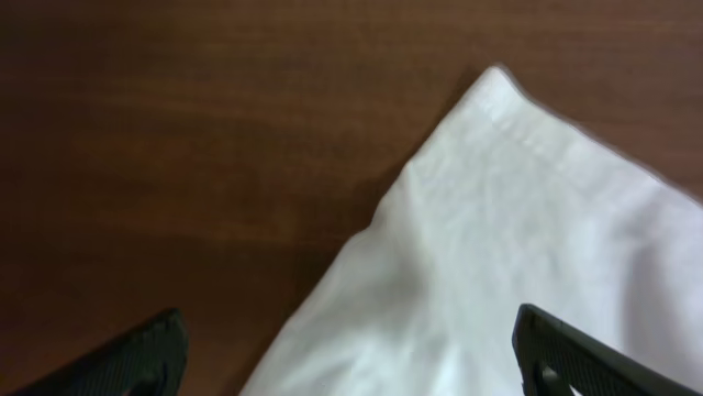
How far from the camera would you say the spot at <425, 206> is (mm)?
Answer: 160 mm.
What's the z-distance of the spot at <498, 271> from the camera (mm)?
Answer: 152 mm.
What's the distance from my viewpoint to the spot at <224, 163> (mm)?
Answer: 166 mm.
